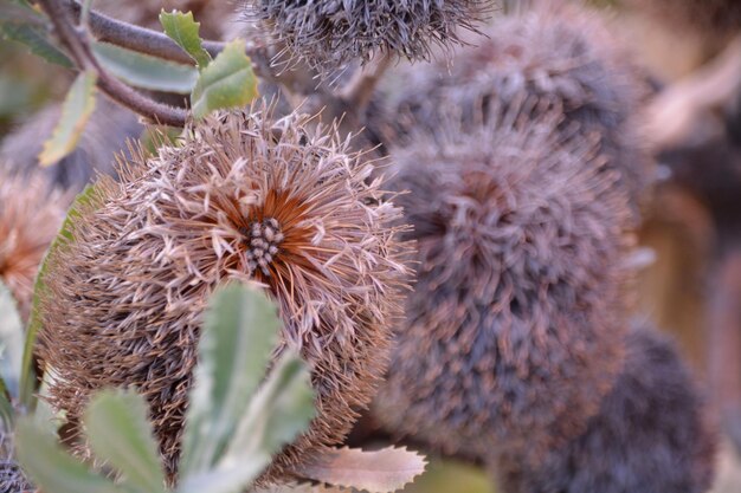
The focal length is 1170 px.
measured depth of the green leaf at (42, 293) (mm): 279
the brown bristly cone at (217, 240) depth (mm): 251
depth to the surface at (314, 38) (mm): 270
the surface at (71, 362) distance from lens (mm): 264
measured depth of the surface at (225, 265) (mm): 254
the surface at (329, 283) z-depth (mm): 260
